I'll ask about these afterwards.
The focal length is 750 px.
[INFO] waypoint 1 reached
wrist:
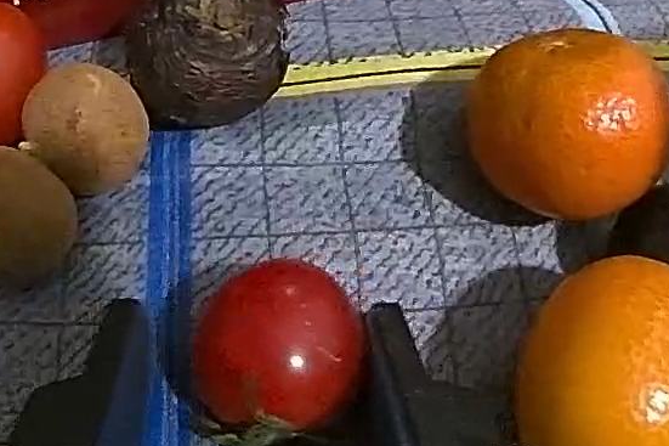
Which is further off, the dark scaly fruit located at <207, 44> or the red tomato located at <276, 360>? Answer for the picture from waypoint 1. The dark scaly fruit.
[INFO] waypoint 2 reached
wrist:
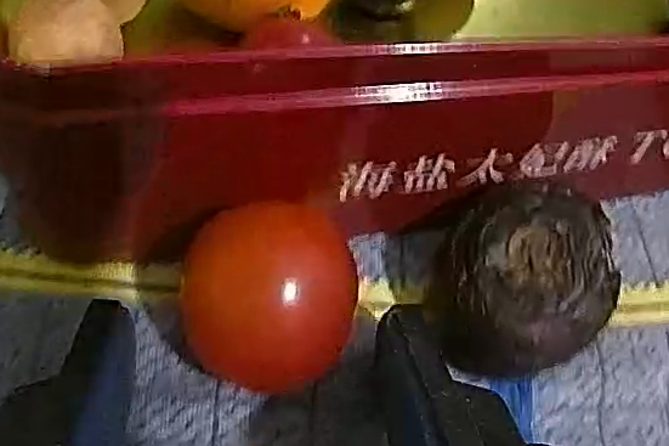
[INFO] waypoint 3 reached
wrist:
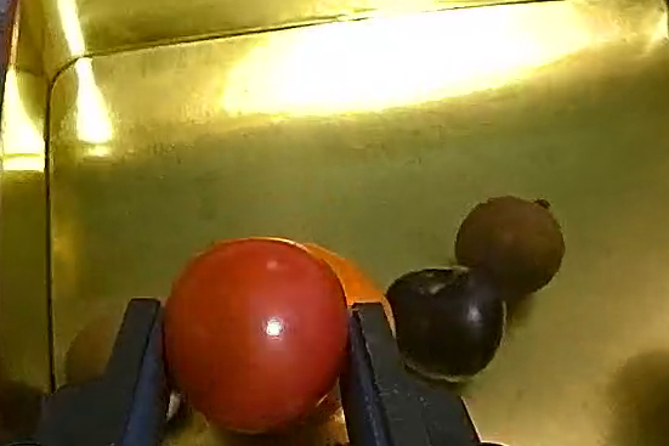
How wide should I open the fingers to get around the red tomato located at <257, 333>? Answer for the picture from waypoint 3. 2.7 cm.
